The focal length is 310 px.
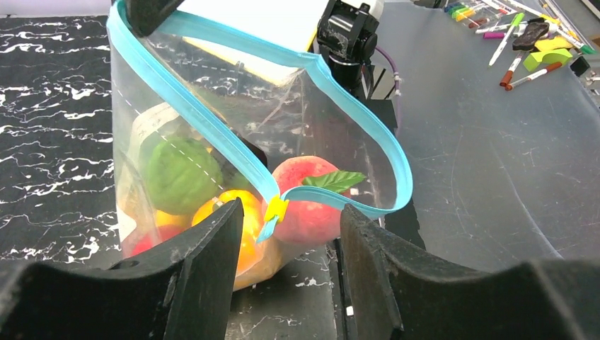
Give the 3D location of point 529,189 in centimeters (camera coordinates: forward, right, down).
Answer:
(46.2, 35.9, 2.5)

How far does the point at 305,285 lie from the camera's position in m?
0.388

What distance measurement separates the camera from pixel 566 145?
0.504m

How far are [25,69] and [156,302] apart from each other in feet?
2.448

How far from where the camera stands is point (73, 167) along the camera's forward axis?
471 mm

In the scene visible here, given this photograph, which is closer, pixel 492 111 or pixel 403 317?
pixel 403 317

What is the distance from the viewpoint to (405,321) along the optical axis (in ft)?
0.213

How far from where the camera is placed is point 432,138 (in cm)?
50.7

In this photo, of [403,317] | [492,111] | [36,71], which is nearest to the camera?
[403,317]

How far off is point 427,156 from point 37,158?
24.40 inches

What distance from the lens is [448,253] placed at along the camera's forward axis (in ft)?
1.346

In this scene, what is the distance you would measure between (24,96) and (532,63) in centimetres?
95.3

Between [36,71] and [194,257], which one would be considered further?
[36,71]

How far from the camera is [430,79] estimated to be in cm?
57.7

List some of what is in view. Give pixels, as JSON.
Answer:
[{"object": "yellow slider", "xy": [276, 209]}, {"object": "leaf", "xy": [342, 180]}, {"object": "yellow-orange pepper", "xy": [247, 227]}, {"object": "light-blue zipper", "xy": [233, 152]}]

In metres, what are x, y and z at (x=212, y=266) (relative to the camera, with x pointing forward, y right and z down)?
(0.104, -0.028, 0.032)

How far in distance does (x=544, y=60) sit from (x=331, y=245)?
22.15 inches

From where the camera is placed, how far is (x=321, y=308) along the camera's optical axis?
0.374 meters
